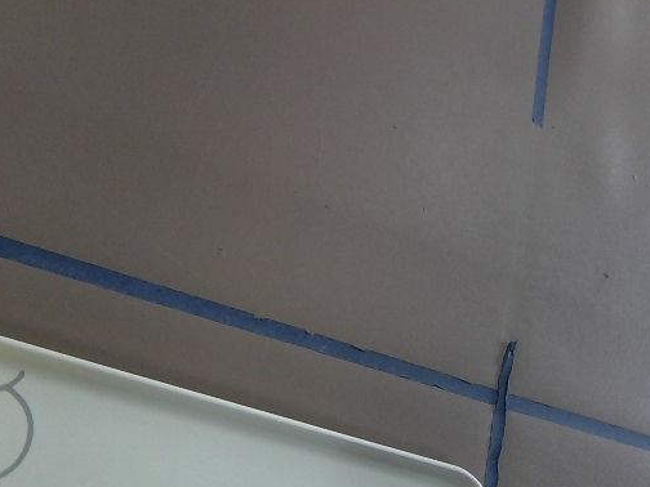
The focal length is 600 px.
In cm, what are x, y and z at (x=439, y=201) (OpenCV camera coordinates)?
(7.5, -2.8, 39.4)

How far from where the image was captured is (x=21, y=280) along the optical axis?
28.9 cm

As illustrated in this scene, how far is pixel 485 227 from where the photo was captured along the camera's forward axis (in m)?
0.40

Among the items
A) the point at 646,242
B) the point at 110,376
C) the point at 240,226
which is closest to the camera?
the point at 110,376

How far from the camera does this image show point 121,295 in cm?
30.4

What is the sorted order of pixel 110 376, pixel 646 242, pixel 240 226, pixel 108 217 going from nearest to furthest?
pixel 110 376
pixel 108 217
pixel 240 226
pixel 646 242

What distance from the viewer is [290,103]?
1.213 ft

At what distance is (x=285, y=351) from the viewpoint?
1.079 feet

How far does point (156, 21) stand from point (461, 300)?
0.814ft

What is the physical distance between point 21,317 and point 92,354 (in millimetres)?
37

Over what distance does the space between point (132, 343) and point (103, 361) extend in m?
0.02

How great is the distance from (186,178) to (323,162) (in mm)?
84

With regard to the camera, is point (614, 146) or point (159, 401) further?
point (614, 146)

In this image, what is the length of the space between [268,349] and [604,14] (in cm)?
40.8

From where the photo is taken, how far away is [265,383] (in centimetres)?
32.0

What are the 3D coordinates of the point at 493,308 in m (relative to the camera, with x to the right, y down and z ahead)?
(0.110, 0.043, 0.389)

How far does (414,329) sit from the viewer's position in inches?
14.30

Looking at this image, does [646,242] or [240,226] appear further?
[646,242]

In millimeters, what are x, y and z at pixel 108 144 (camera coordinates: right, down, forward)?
(-114, -52, 321)

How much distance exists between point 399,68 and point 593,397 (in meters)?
0.26

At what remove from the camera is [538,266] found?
1.355 feet

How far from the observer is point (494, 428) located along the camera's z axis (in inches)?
14.46

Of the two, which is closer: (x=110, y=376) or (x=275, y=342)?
(x=110, y=376)
